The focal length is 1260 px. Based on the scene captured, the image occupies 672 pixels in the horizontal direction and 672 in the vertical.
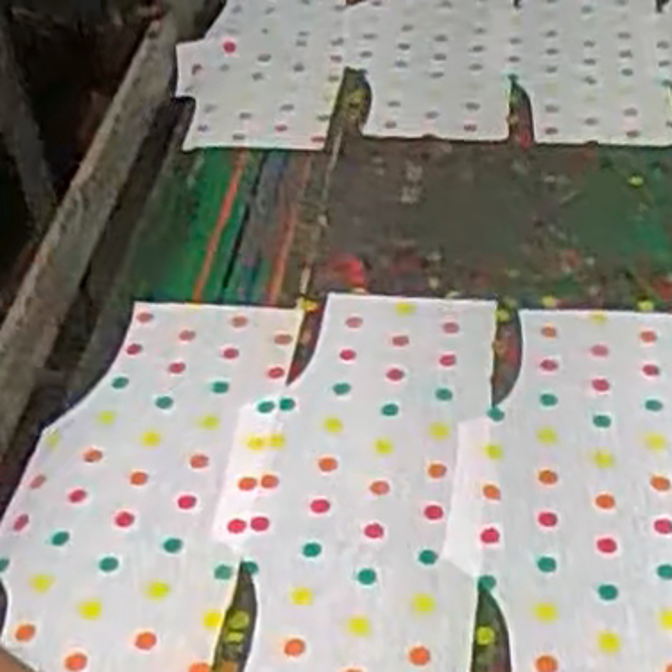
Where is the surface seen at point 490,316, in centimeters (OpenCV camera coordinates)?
(9.2, -1.2, 74.5)

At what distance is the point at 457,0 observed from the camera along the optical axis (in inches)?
42.88

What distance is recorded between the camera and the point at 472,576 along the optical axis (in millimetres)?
597

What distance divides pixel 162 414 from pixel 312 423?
3.37 inches

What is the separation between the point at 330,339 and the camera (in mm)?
744

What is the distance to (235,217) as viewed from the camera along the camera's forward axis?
0.86 m

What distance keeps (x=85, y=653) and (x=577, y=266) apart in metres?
0.38

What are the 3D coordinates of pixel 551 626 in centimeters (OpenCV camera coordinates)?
(9.9, 13.3, 57.1)

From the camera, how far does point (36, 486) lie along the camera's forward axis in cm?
67.8

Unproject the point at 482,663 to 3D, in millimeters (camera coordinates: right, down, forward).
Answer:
(66, 147, 561)

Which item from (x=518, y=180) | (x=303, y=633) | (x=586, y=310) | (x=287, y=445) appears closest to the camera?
(x=303, y=633)

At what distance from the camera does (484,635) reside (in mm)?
570

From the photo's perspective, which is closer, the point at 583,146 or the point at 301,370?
the point at 301,370

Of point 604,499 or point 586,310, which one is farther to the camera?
point 586,310

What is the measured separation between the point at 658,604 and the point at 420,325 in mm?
236

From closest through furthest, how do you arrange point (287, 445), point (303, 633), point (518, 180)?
1. point (303, 633)
2. point (287, 445)
3. point (518, 180)

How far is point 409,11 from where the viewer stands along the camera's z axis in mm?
1085

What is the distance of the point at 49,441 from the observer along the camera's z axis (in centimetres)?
70.0

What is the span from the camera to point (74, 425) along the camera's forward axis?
2.310 feet

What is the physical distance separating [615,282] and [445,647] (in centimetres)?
29.2

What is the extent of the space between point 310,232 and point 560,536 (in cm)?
30.0

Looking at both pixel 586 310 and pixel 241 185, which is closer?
pixel 586 310

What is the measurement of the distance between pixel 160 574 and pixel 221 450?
8.8cm
